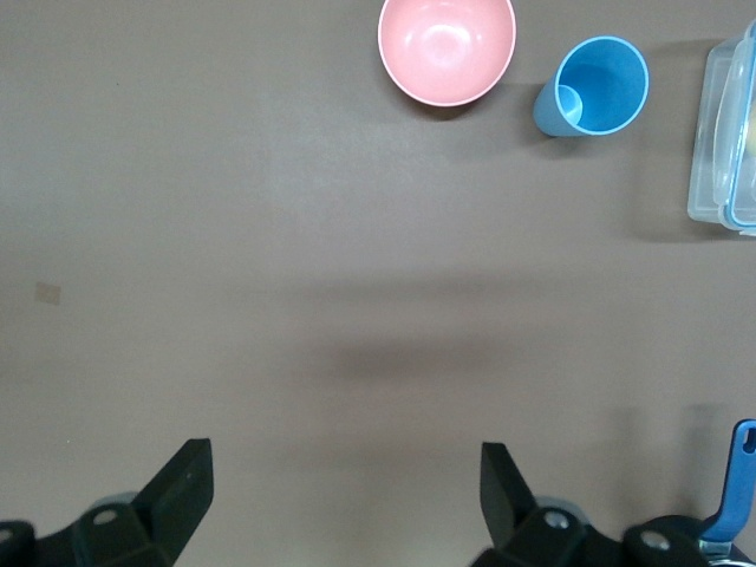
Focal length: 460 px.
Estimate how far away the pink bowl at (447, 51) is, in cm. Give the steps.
Real span: about 13.2 cm
Edges: (379, 53), (513, 53)
Apparent span = 513 - 379 = 134 px
Depth = focal length * real span / apparent span = 460 * 13.2 / 134 = 45.3 cm
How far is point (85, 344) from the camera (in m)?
0.559
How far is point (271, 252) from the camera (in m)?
0.536
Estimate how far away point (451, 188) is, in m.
0.522
